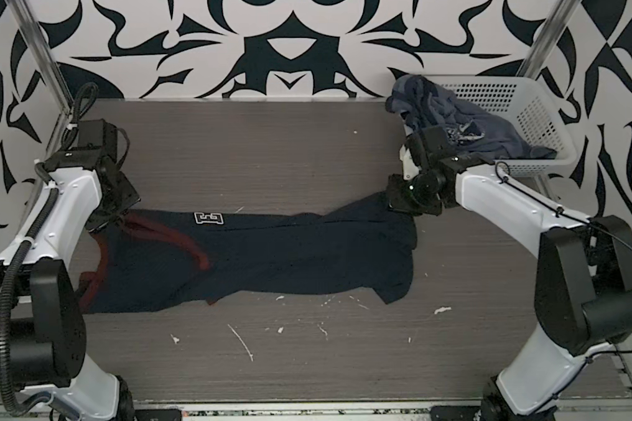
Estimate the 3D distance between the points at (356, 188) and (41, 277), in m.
0.717
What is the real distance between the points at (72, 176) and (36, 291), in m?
0.188
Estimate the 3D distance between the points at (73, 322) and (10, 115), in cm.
70.3
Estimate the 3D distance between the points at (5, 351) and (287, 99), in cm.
97.1
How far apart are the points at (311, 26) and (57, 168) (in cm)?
70.2
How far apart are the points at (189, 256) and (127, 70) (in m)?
0.539
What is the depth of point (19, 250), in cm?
47.2
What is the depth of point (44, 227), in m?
0.515
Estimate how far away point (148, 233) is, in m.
0.969
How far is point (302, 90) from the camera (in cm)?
126.1
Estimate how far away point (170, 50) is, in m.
1.160
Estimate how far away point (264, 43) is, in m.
1.151
